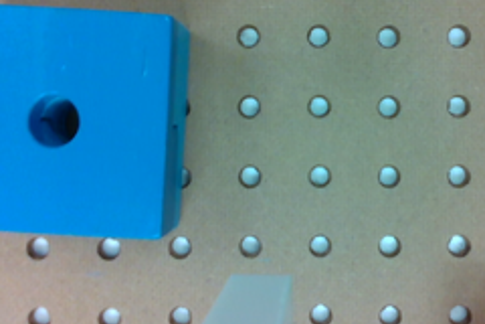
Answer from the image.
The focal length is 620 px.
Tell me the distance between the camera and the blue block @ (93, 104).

Close to 19.4 cm.

